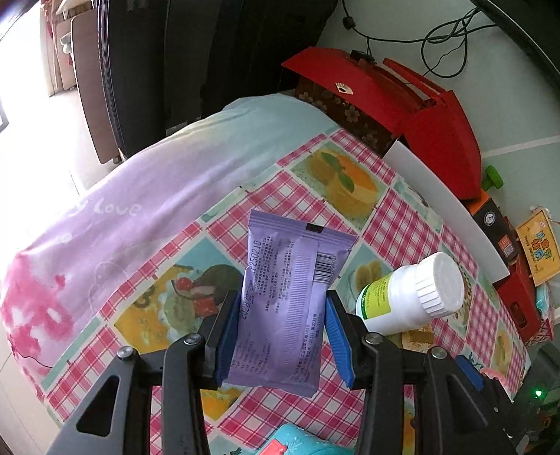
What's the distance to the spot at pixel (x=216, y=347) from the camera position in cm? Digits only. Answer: 7.3
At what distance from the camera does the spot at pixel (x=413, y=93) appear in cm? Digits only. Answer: 44.9
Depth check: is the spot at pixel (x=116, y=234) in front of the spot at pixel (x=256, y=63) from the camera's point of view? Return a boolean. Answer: True
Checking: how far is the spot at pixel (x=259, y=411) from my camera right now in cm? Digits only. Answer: 14.3
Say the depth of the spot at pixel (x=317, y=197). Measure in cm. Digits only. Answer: 26.9
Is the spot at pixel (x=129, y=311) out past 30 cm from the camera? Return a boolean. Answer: False
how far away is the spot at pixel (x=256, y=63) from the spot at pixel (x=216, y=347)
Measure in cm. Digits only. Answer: 56.9
